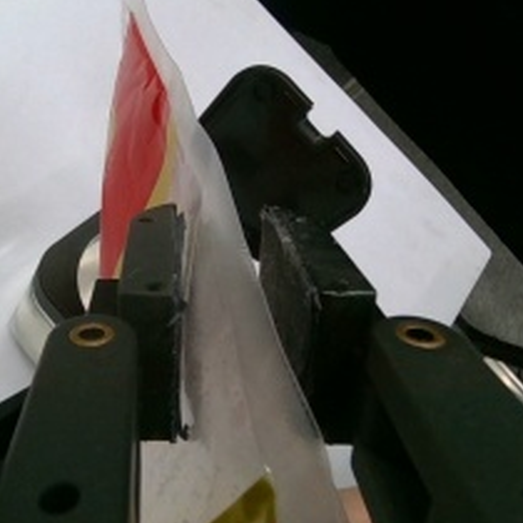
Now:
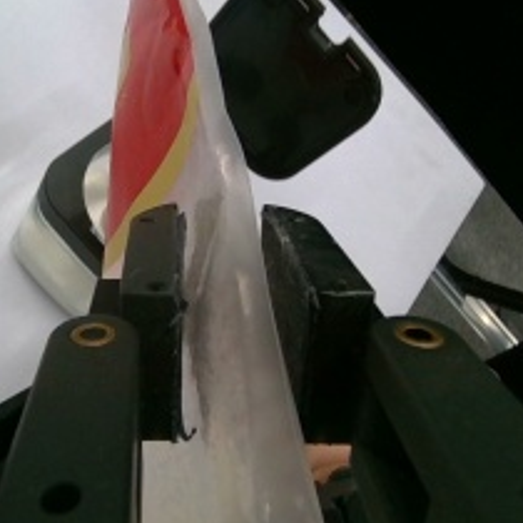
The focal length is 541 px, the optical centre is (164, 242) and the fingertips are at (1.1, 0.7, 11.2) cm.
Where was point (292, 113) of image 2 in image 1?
[284, 196]
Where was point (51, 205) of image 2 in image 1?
[45, 291]
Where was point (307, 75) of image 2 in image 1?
[298, 165]
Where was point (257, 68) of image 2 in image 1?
[250, 154]
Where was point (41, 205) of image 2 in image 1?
[36, 290]
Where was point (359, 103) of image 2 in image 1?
[351, 193]
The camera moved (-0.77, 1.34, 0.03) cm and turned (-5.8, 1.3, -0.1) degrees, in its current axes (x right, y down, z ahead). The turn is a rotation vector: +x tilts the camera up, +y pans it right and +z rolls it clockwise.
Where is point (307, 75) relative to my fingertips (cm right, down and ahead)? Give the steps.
Match in image 1: (298, 165)
Lens distortion: small
Corrected for the turn = (298, 165) rotated by (5.8, -1.3, 0.1) degrees = (288, 109)
Disparity in y = 109 − 75 = 34 px
Pixels from centre = 109 − 242 = -133 px
Depth = (focal length × move down − pixels from centre × move ahead) / disparity = (541 × 1.34 − (-133) × 0.03) / 34 = (724.94 − (-3.99)) / 34 = 728.93 / 34 = 21.4 cm
Right of the camera = (x − centre x) × depth / focal length = (307 − 164) × 21.4 / 541 = 5.7 cm
Down from the camera = (y − centre y) × depth / focal length = (75 − 242) × 21.4 / 541 = -6.6 cm
From the fingertips = (right, down, depth) − fingertips = (5.7, -6.6, 21.4) − (1.1, 0.7, 11.2) = (4.6, -7.3, 10.2) cm
Would the fingertips close on that exact spot? no
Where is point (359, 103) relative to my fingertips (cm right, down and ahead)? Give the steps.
Match in image 1: (351, 193)
Lens distortion: small
Corrected for the turn = (351, 193) rotated by (5.8, -1.3, 0.1) degrees = (340, 138)
Disparity in y = 138 − 103 = 35 px
Pixels from centre = 138 − 242 = -104 px
Depth = (focal length × move down − pixels from centre × move ahead) / disparity = (541 × 1.34 − (-104) × 0.03) / 35 = (724.94 − (-3.12)) / 35 = 728.06 / 35 = 20.8 cm
Right of the camera = (x − centre x) × depth / focal length = (359 − 164) × 20.8 / 541 = 7.5 cm
Down from the camera = (y − centre y) × depth / focal length = (103 − 242) × 20.8 / 541 = -5.3 cm
From the fingertips = (right, down, depth) − fingertips = (7.5, -5.3, 20.8) − (1.1, 0.7, 11.2) = (6.4, -6.0, 9.6) cm
Would the fingertips close on that exact spot? no
